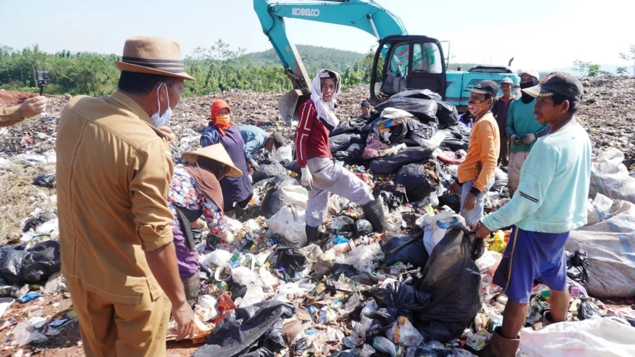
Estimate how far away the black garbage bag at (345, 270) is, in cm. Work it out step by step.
Edges: (327, 275), (357, 270)
Real size ≈ 26.7 cm
Apparent size = √((357 − 327)² + (275 − 270)²) = 30 px
Focal length ≈ 380 px
Distance from the camera = focal length × real size / apparent size = 380 × 26.7 / 30 = 338.2 cm
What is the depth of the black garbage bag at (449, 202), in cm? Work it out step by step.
Edges: (438, 203), (460, 203)
Real size ≈ 26.8 cm
Apparent size = 460 − 438 = 22 px
Distance from the camera = focal length × real size / apparent size = 380 × 26.8 / 22 = 462.9 cm
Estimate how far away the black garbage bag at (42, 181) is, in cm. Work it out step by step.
Edges: (33, 180), (54, 180)
Real size ≈ 31.2 cm
Apparent size = 54 − 33 = 21 px
Distance from the camera = focal length × real size / apparent size = 380 × 31.2 / 21 = 564.6 cm
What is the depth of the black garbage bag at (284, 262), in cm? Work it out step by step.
Edges: (271, 252), (303, 270)
Real size ≈ 33.7 cm
Apparent size = √((303 − 271)² + (270 − 252)²) = 37 px
Distance from the camera = focal length × real size / apparent size = 380 × 33.7 / 37 = 346.1 cm
